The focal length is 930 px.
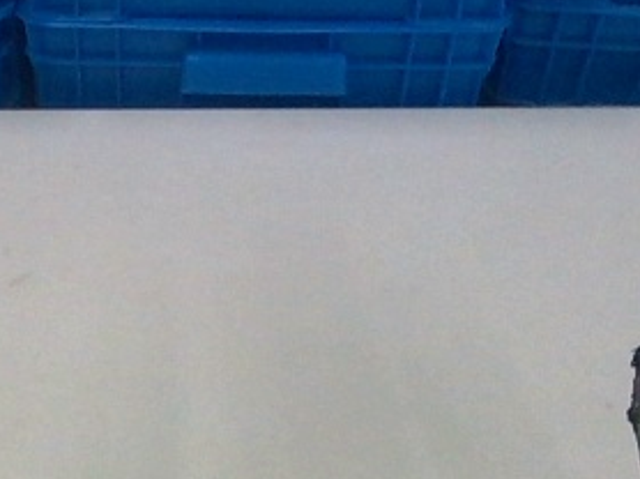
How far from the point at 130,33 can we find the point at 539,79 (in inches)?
11.36

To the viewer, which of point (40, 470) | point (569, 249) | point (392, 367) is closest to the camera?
point (40, 470)

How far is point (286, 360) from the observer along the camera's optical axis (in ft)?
1.353

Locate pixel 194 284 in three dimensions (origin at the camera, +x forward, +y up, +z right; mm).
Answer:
(449, -21, -60)

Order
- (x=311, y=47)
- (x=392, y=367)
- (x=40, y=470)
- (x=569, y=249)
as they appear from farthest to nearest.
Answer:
(x=311, y=47)
(x=569, y=249)
(x=392, y=367)
(x=40, y=470)

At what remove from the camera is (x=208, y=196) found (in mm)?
505

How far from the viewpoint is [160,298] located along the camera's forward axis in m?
0.438

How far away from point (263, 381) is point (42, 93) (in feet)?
0.945

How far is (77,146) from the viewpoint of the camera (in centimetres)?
53.5

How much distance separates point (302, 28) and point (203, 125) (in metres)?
0.086

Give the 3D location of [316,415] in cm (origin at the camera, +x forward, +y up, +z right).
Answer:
(38.8, -7.0, -0.2)

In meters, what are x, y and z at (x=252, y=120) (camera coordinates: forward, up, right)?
(0.576, 0.074, -0.042)

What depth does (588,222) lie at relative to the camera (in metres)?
0.522

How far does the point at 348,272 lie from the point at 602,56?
29.7cm

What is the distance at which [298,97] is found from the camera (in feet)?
1.990

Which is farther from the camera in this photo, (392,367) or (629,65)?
(629,65)

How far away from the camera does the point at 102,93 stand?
589mm

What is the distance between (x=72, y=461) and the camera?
0.354 meters

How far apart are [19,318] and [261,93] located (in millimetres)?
237

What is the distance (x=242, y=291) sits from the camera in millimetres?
449

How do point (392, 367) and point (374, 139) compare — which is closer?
point (392, 367)

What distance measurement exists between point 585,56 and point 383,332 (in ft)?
1.047

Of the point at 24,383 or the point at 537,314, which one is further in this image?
the point at 537,314
